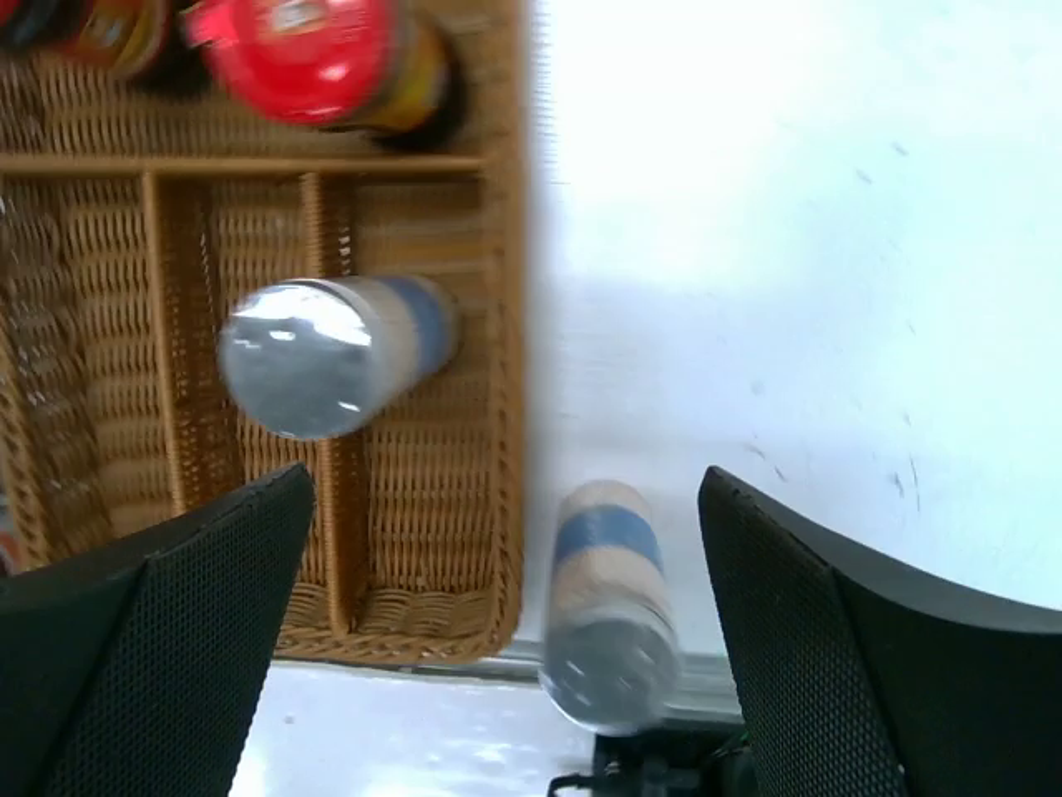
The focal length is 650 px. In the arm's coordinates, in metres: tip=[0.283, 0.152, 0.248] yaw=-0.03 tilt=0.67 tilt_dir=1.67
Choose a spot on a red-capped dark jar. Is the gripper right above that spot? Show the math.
Red-capped dark jar: at (123, 37)
Where the gripper would land: (563, 346)
Error right in the image ≈ -0.194 m
Error up in the image ≈ 0.145 m
Image right, in the arm's axes = (cos(yaw), sin(yaw)) = (cos(-0.03), sin(-0.03)) = (1.000, -0.030)
Image up, in the arm's axes = (-sin(yaw), cos(yaw)) = (0.030, 1.000)
Move = error right × image right + error up × image up = -0.194 × (1.000, -0.030) + 0.145 × (0.030, 1.000) = (-0.190, 0.151) m
New position = tip + move = (0.283, 0.152) + (-0.190, 0.151) = (0.093, 0.303) m
Distance to move = √((-0.190)² + 0.151²) = 0.243 m
Lined up (within 0.02 m)? 0.243 ≥ 0.02, so no
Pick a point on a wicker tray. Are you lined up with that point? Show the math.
Wicker tray: at (150, 208)
Where the gripper would land: (563, 346)
Error right in the image ≈ -0.204 m
Error up in the image ≈ 0.074 m
Image right, in the arm's axes = (cos(yaw), sin(yaw)) = (cos(-0.03), sin(-0.03)) = (1.000, -0.030)
Image up, in the arm's axes = (-sin(yaw), cos(yaw)) = (0.030, 1.000)
Move = error right × image right + error up × image up = -0.204 × (1.000, -0.030) + 0.074 × (0.030, 1.000) = (-0.202, 0.080) m
New position = tip + move = (0.283, 0.152) + (-0.202, 0.080) = (0.081, 0.232) m
Distance to move = √((-0.202)² + 0.080²) = 0.217 m
Lined up (within 0.02 m)? 0.217 ≥ 0.02, so no
